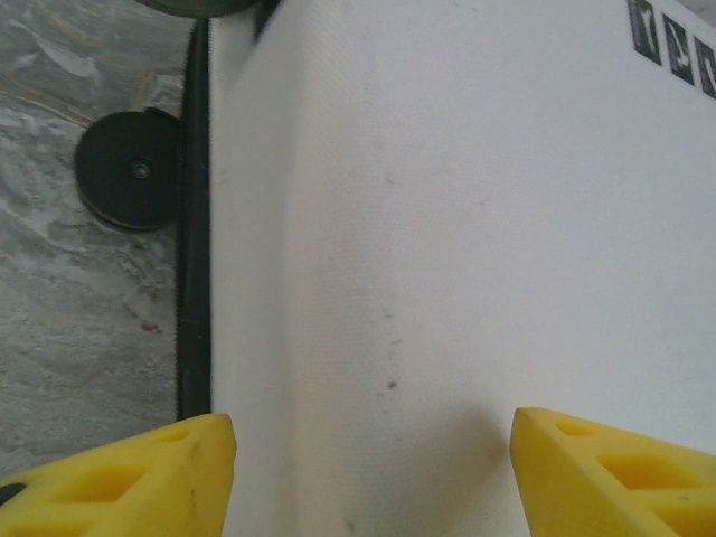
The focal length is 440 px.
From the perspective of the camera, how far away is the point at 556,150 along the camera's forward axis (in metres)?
0.127

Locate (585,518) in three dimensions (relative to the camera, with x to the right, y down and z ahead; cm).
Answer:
(3.2, 3.6, 6.2)

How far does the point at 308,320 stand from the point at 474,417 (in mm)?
42

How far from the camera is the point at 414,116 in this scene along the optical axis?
0.341 feet

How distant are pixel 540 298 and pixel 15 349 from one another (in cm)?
23.9

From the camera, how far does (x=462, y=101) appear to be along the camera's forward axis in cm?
11.1

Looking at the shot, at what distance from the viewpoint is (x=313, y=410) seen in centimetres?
9.3

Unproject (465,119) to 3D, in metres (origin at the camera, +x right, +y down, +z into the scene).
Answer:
(0.026, -0.038, 0.111)

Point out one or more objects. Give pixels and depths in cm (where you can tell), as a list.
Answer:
- wheel (130, 170): 21.5 cm
- black zipper band (192, 224)

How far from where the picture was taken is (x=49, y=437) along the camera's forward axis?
213 millimetres

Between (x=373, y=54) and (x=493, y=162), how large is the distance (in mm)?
40

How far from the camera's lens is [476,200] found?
0.107 m

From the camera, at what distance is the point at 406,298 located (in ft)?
0.307

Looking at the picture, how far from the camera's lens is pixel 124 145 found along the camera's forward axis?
8.41 inches

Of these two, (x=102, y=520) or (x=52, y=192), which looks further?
(x=52, y=192)

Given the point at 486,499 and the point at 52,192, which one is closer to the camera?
the point at 486,499

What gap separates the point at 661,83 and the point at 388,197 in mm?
139
